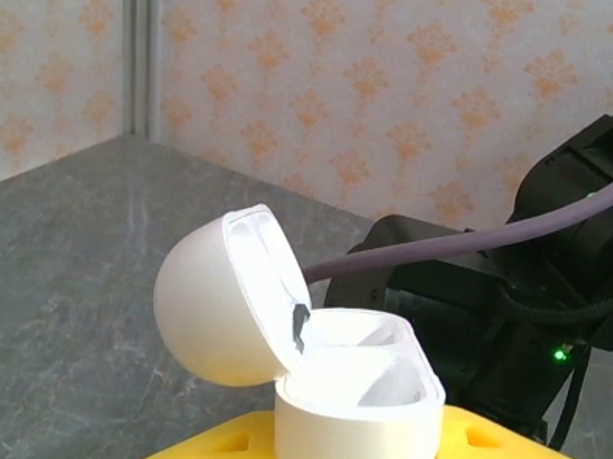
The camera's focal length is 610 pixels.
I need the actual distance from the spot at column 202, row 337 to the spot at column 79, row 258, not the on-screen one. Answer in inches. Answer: Approximately 23.0 inches
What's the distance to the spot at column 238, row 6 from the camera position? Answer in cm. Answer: Approximately 80.0 centimeters
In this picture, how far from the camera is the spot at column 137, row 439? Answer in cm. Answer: Approximately 43.8 centimeters
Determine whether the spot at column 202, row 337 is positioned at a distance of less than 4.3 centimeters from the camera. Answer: Nope
